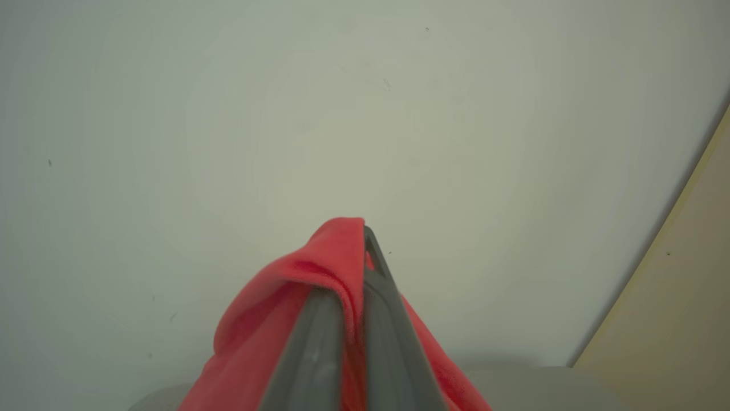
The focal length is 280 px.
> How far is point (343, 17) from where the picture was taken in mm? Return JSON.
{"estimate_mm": 366}
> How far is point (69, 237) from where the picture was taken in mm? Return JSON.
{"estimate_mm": 403}
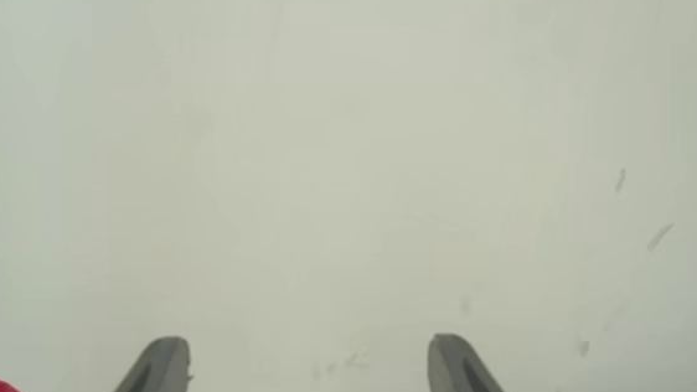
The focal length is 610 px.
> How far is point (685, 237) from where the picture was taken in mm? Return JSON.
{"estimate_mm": 412}
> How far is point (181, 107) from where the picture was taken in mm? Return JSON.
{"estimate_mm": 464}
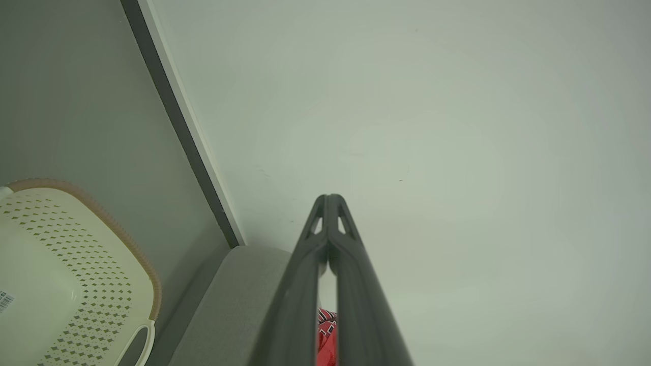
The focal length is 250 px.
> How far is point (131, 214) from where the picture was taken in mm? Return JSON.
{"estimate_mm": 534}
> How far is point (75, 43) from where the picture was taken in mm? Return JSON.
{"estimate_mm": 415}
